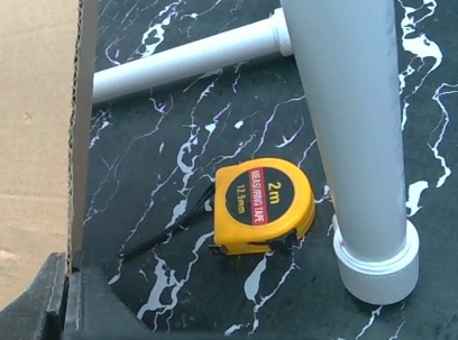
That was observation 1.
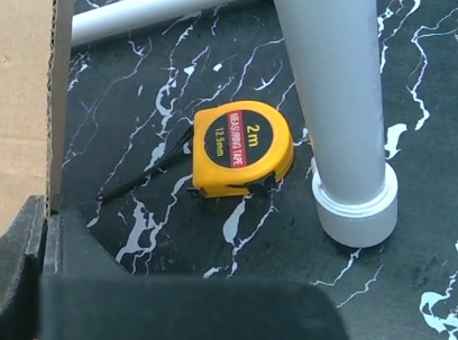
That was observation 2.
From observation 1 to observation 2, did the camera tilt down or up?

Down.

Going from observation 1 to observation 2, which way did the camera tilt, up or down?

Down.

